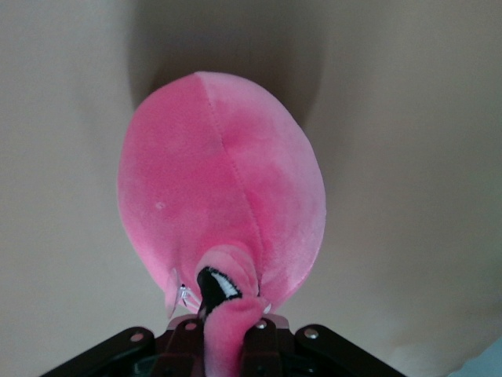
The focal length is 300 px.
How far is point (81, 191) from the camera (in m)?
0.28
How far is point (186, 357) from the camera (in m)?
0.09
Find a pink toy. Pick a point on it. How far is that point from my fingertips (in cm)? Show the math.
Where the fingertips would meet: at (232, 300), depth ≈ 16.4 cm
Pink toy: at (222, 200), depth ≈ 14.6 cm
Ahead = object depth − fingertip depth = 14.6 − 16.4 = -1.8 cm
Right of the fingertips ≈ -0.4 cm
Down from the fingertips ≈ -5.4 cm
Straight-line distance = √(ahead² + right² + down²) = √((-1.8)² + (-0.4)² + (-5.4)²) = 5.7 cm
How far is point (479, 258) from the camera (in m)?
0.51
